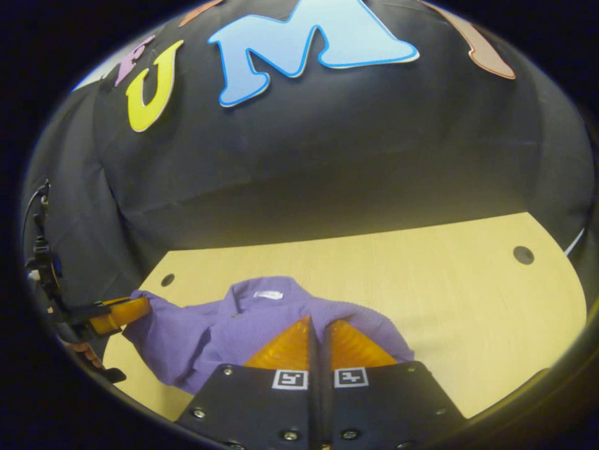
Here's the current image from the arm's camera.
Operator: Judging from the image, how far is the spot at (x=194, y=152) from the spot at (x=301, y=339) in mm? No need to be exact. Just the number.
Robot: 441
Operator: I need to know which is nearer the camera, the spot at (x=301, y=339) or the spot at (x=158, y=199).
Robot: spot at (x=301, y=339)
Operator: Is it the case that the spot at (x=194, y=152) is closer to the camera than the spot at (x=193, y=188)?
Robot: Yes.
Operator: Depth reading at the spot at (x=180, y=197) in mm? No need to be exact. Just the number.
Robot: 464
Operator: Taking depth into account, what's the distance between the spot at (x=180, y=197) and the spot at (x=183, y=112) in mm? No need to be exact. Just the number.
Robot: 248
Operator: Depth to the spot at (x=445, y=260), please. (Unit: mm) No need to be exact. Just the number.
Robot: 264
Operator: For this image, determine the depth of the spot at (x=183, y=112). (Unit: mm) No need to be exact. Just the number.
Robot: 322
Operator: Please compute the straight-line distance between the spot at (x=158, y=199) and the spot at (x=193, y=188). (Unit: mm) No need to be exact. Just the number.
Robot: 197
